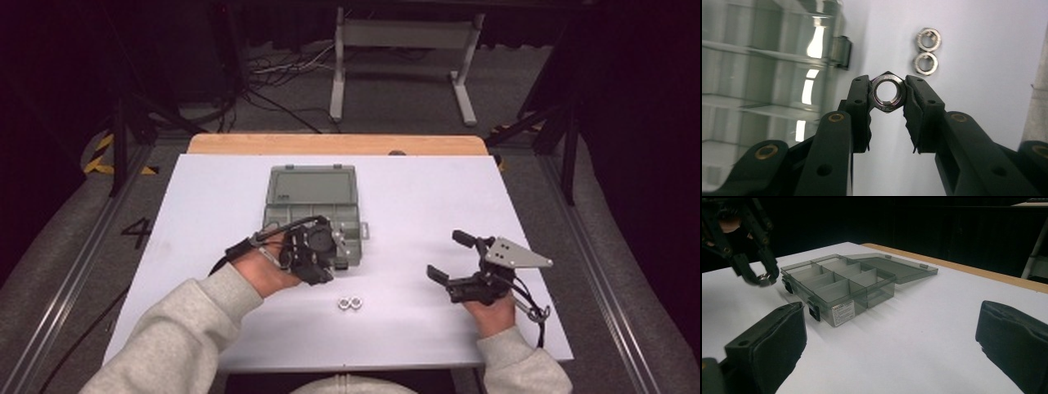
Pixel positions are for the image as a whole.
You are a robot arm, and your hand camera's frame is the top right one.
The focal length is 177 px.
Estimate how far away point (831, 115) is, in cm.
7.5
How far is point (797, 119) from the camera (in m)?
0.168
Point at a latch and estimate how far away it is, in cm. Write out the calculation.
Position in the image: (841, 51)
Edges: (839, 68), (843, 36)
Span in pixels = sqrt((843 - 839)**2 + (68 - 36)**2) = 32 px
Physical span ~ 2.6 cm
Depth = focal length * physical span / span in pixels = 177 * 2.6 / 32 = 14.4 cm
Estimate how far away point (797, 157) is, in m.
0.065
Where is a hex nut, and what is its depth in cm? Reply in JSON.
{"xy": [888, 91], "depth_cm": 17.3}
